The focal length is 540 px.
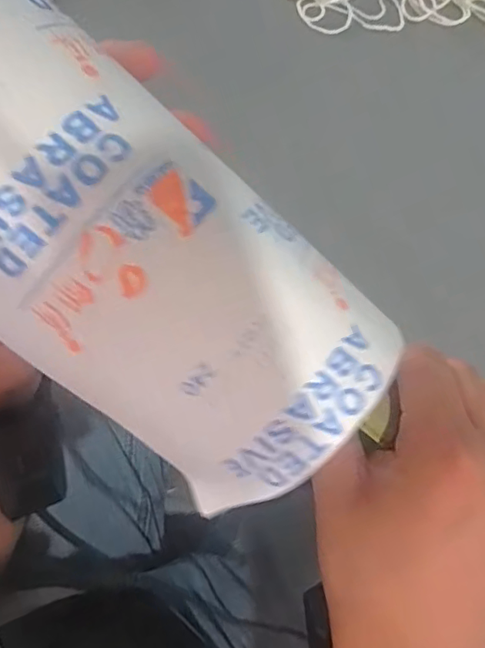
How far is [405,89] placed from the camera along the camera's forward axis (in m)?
0.588

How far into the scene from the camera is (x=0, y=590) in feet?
1.410

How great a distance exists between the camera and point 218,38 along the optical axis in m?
0.510

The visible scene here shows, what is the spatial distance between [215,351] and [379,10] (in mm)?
337

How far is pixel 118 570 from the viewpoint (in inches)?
18.20

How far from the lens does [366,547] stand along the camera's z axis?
0.193 m

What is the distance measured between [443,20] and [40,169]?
348 mm

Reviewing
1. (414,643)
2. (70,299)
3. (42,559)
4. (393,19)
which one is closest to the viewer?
(70,299)

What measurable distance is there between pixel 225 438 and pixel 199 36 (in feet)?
1.493

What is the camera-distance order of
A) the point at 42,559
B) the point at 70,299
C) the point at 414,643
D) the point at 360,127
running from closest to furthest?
1. the point at 70,299
2. the point at 414,643
3. the point at 42,559
4. the point at 360,127

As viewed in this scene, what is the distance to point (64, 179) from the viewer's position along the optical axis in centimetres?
14.8

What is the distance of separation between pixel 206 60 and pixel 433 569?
501 mm

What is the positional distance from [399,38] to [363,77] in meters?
0.054

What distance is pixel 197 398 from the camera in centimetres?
16.3

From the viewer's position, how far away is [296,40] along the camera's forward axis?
0.528 meters

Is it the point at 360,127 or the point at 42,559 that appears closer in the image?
the point at 42,559

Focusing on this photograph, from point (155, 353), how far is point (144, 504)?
13.70 inches

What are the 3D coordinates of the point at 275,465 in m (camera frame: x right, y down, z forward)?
(0.011, 0.043, 0.167)

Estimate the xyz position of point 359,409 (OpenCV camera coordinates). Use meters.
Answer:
(0.036, 0.025, 0.162)

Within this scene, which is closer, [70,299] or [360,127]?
[70,299]

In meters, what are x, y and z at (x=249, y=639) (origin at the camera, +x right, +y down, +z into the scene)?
(0.008, 0.242, 0.429)

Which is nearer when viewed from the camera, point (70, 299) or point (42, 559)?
point (70, 299)

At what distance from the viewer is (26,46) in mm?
151
